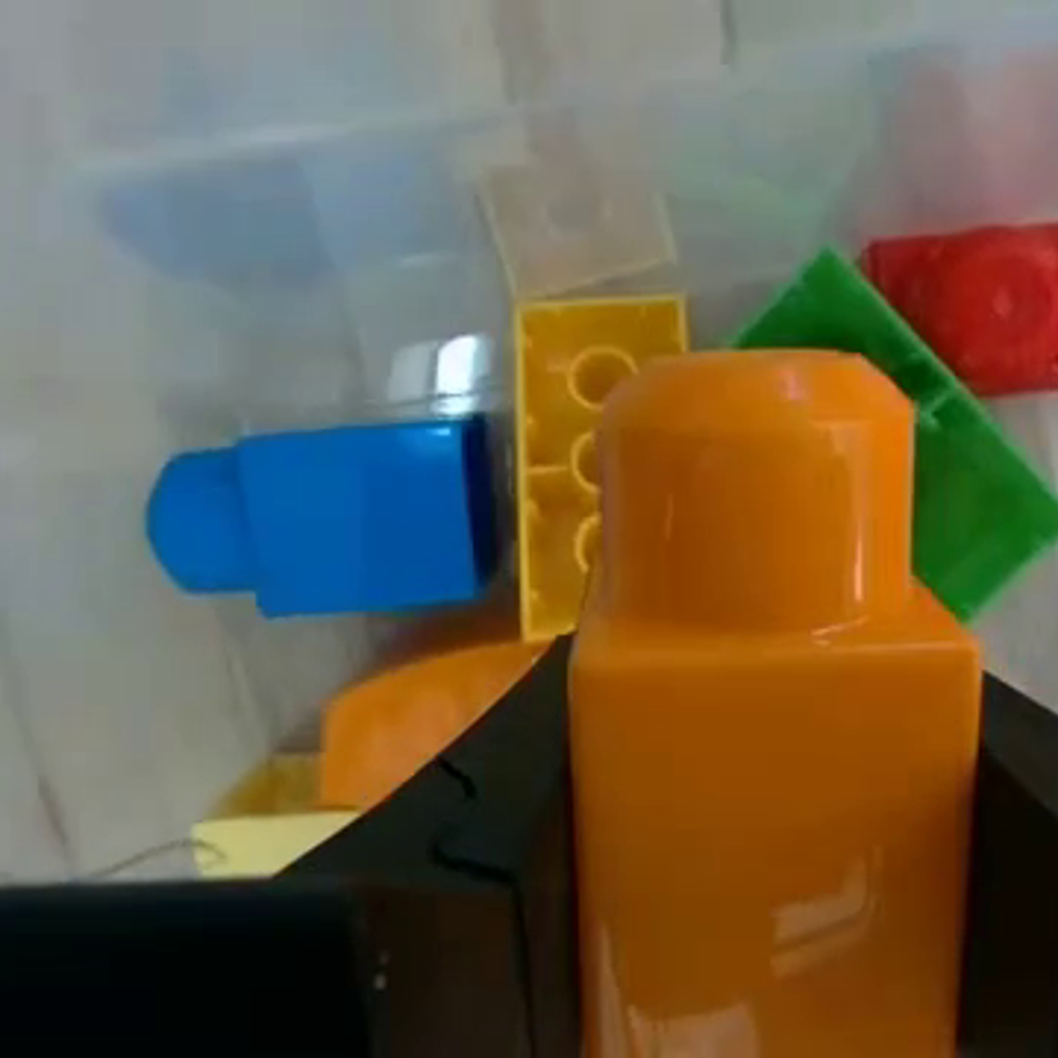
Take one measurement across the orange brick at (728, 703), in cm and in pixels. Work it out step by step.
Physical size ~ 3.1 cm
Edge pixels: (571, 703), (980, 703)
Apparent size = 980 - 571 = 409 px
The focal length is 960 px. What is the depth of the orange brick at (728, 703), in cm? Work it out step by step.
Depth = focal length * physical size / apparent size = 960 * 3.1 / 409 = 7.3 cm
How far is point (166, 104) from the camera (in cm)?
18.5
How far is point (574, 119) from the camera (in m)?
0.19
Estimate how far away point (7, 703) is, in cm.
20.0
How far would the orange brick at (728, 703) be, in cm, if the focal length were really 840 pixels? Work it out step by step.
Depth = focal length * physical size / apparent size = 840 * 3.1 / 409 = 6.4 cm
